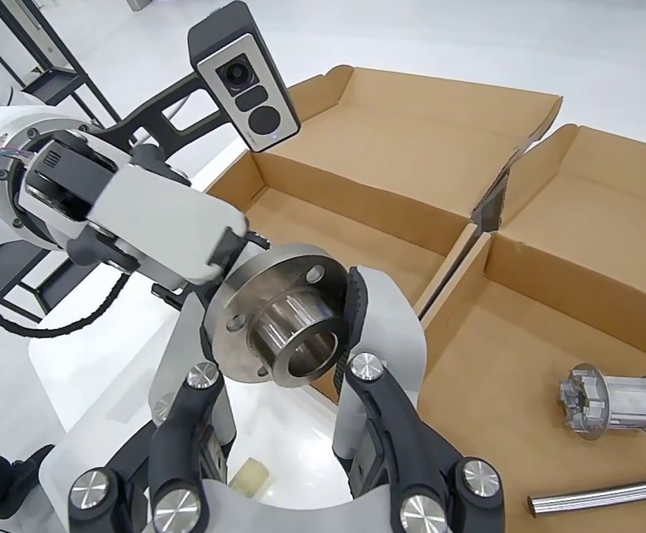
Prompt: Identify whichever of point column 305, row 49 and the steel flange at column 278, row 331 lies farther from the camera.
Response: point column 305, row 49

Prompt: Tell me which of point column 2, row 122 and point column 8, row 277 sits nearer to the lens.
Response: point column 2, row 122

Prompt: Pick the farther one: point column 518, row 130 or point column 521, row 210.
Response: point column 518, row 130

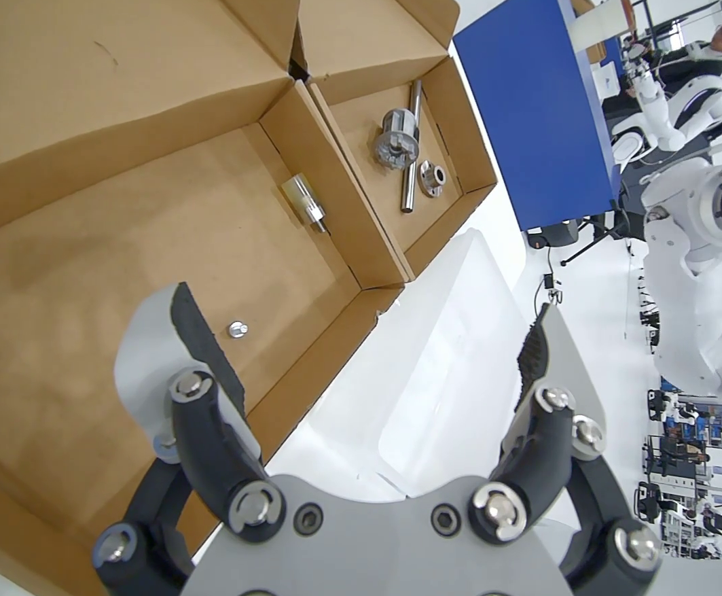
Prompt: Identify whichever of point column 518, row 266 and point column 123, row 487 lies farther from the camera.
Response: point column 518, row 266

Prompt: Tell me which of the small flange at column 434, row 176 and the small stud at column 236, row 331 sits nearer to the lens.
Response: the small stud

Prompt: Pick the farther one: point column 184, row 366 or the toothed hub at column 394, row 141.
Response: the toothed hub at column 394, row 141

